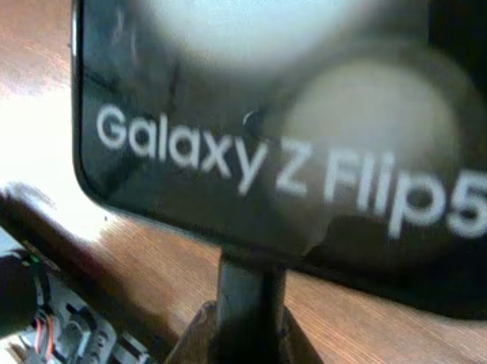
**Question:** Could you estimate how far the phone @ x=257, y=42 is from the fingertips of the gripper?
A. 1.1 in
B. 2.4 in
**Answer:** B

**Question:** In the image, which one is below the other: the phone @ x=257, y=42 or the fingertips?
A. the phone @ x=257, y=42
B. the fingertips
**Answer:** B

